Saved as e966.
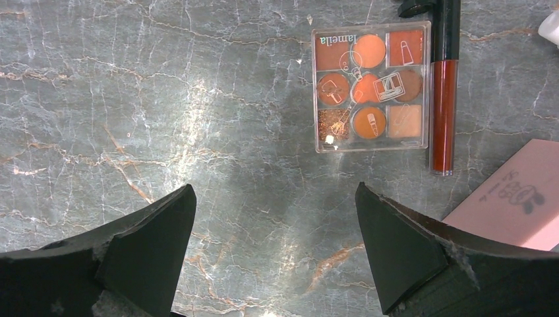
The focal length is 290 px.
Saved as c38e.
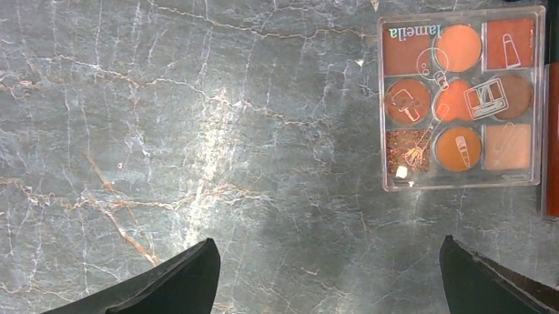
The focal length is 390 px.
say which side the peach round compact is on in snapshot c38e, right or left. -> right
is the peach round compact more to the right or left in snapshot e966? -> right
